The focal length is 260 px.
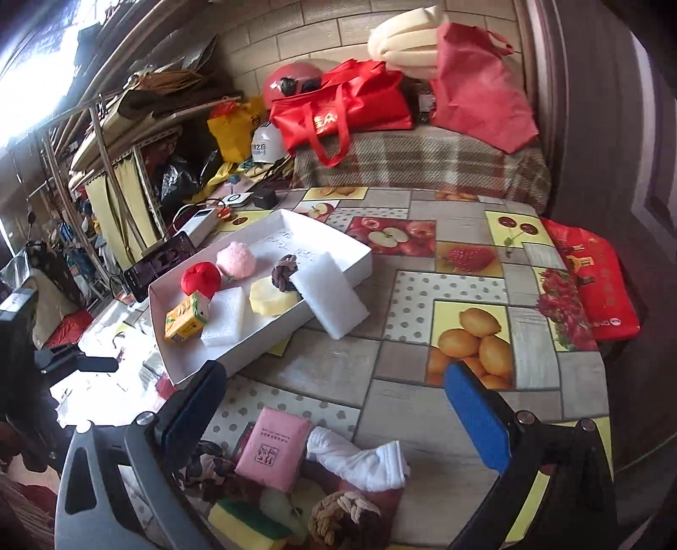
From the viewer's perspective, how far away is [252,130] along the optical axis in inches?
33.55

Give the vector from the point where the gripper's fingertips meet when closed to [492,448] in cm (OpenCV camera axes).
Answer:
(5.0, 1.6, -6.8)

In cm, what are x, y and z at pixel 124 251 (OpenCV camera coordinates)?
(-140.5, -23.4, 129.7)

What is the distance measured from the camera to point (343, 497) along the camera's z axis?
0.155 m

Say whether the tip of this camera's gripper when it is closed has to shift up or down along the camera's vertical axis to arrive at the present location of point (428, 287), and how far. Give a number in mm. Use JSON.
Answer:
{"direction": "up", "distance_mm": 35}

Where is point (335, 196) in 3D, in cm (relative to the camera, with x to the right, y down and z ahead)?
(-0.1, -22.0, 61.2)

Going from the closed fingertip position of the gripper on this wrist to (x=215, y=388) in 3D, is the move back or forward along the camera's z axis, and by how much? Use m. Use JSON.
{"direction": "back", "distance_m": 0.036}

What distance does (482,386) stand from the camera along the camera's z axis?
0.083 m

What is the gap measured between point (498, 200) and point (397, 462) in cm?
56.7

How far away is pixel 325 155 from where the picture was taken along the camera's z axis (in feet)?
2.247

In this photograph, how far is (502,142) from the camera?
44.4 cm

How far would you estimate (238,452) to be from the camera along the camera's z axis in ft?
0.688

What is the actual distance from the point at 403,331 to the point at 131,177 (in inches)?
51.81

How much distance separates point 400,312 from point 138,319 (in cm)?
45.6

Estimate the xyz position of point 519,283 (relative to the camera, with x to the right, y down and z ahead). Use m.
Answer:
(0.265, -0.004, 0.307)

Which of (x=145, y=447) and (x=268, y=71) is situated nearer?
(x=145, y=447)

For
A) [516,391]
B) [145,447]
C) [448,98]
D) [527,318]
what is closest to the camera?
[145,447]

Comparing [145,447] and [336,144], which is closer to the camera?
[145,447]

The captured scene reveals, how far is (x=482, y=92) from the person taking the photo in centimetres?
41.0

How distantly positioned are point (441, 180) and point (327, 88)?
40.6 cm

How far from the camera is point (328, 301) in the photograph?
0.294 m

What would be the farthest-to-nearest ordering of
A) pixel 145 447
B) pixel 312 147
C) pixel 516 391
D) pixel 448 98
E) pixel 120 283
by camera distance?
pixel 120 283 > pixel 312 147 > pixel 448 98 > pixel 516 391 > pixel 145 447

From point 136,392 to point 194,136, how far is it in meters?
1.238

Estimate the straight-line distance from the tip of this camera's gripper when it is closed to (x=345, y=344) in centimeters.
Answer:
17.3

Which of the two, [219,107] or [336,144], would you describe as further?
[219,107]

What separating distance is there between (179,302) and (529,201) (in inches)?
32.41

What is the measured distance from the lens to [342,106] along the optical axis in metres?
0.558
